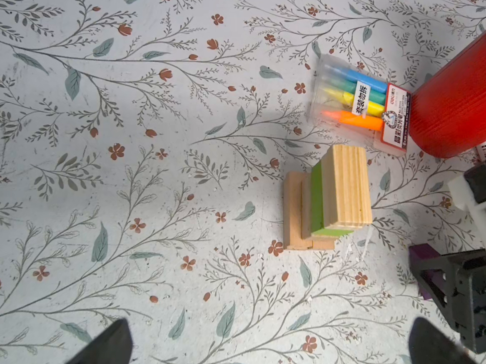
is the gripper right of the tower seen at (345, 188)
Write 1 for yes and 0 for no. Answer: 0
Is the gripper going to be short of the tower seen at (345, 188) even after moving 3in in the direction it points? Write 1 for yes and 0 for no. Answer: 1
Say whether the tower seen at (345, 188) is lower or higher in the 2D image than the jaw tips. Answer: higher
